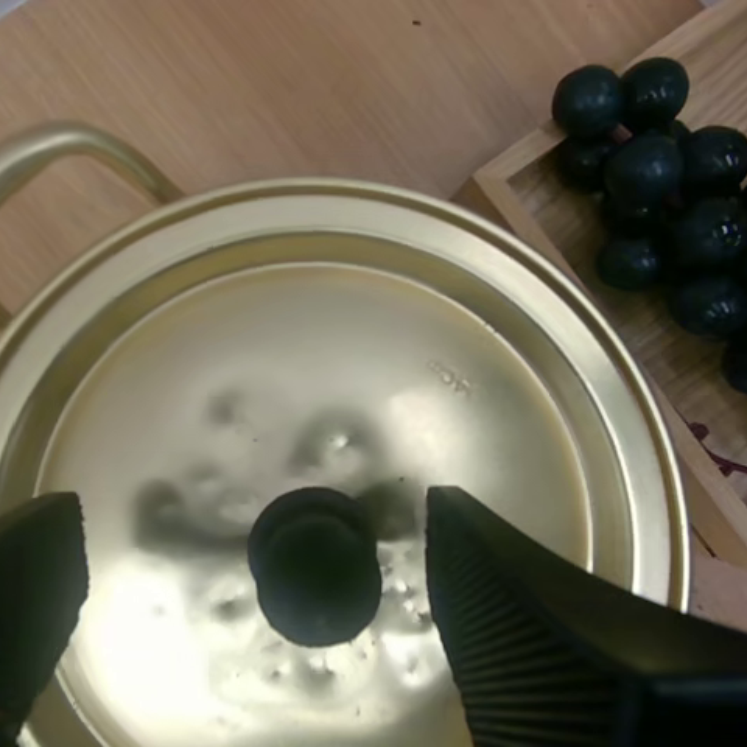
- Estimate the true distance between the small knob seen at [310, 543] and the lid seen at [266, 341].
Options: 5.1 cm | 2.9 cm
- 5.1 cm
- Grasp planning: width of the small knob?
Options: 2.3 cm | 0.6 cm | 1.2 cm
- 2.3 cm
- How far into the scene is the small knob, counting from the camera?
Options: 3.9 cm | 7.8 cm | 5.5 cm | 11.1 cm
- 11.1 cm
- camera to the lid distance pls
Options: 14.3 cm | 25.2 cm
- 14.3 cm
